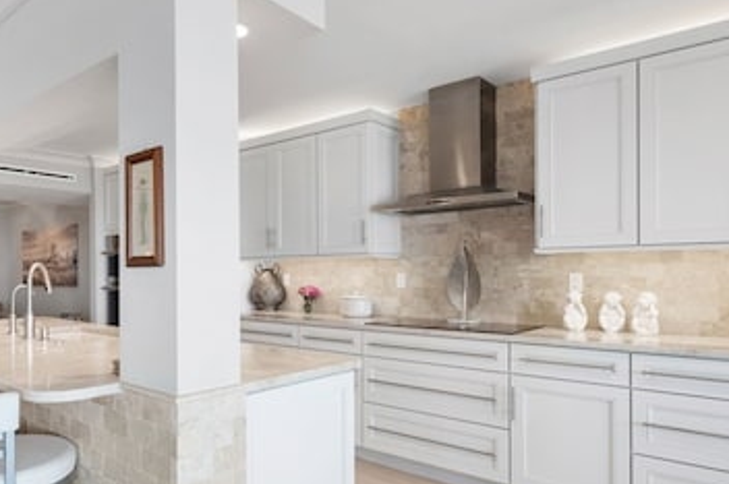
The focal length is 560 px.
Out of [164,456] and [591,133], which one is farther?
[591,133]

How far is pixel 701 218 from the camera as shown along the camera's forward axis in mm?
3120

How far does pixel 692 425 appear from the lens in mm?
2848

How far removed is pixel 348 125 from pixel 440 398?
6.92 feet

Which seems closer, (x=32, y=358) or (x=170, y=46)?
(x=170, y=46)

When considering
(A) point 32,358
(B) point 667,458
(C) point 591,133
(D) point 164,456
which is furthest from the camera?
(C) point 591,133

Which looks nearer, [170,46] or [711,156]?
[170,46]

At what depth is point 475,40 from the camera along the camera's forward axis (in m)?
3.28

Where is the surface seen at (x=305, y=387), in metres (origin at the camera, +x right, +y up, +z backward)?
(-0.23, -0.54, -2.00)

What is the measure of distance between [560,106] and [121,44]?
258 cm

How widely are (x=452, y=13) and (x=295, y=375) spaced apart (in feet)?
6.45

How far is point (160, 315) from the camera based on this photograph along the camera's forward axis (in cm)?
157

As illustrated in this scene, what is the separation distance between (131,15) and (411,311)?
3.21 metres

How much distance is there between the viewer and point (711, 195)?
310 cm

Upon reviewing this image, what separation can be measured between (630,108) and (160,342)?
9.25ft

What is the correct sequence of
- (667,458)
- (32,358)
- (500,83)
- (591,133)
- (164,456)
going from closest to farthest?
(164,456), (32,358), (667,458), (591,133), (500,83)

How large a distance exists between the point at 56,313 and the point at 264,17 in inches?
324

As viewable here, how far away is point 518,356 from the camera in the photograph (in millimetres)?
3278

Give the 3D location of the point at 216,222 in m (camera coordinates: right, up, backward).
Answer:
(-0.47, 0.06, -1.67)

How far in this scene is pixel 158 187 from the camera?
1581 mm

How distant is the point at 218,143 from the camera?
169cm

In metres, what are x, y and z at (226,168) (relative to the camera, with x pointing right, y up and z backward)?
(-0.44, 0.23, -1.72)

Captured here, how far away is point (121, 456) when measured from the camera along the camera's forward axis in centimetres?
163
